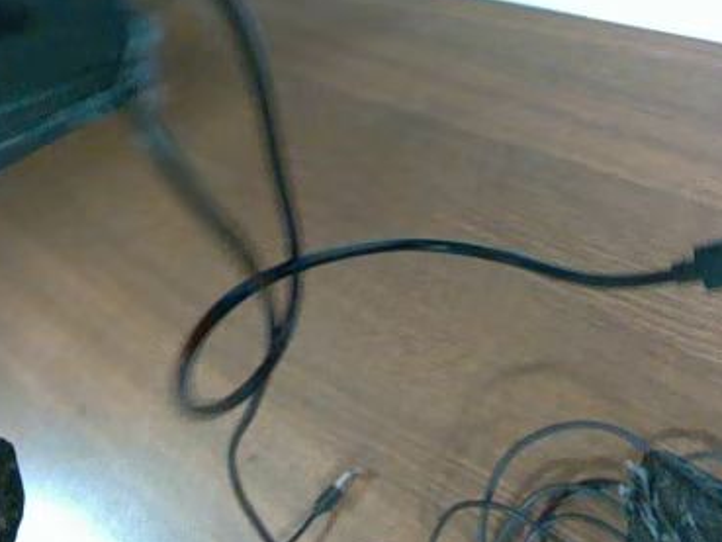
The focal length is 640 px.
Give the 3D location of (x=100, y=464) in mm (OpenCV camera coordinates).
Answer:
(-198, 147, 478)

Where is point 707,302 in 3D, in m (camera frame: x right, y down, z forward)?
(0.219, 0.019, 0.413)

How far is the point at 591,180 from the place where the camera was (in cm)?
47.6

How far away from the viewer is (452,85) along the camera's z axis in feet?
1.83

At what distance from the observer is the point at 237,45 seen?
0.67 meters

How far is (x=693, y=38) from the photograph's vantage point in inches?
20.18

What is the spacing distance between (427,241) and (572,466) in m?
0.18

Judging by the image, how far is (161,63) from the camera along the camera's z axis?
0.69 metres

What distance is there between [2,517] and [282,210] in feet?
1.51

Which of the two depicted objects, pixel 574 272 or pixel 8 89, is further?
pixel 574 272

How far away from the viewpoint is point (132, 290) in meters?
0.55

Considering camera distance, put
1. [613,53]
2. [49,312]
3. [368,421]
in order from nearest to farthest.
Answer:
[368,421] → [613,53] → [49,312]

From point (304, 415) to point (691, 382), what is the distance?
24.9 cm

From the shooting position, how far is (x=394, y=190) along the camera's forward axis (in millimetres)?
522

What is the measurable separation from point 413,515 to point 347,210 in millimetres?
241

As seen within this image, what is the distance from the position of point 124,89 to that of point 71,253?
0.55 m

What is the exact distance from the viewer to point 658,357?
406 millimetres

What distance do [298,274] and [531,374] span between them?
0.19 metres

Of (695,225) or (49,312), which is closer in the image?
(695,225)

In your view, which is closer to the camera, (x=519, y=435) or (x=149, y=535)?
(x=519, y=435)

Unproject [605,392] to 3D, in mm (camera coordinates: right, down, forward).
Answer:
(151, 75, 405)

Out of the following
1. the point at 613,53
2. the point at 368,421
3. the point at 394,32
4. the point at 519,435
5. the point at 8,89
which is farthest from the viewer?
the point at 394,32

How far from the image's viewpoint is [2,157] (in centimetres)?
9.5
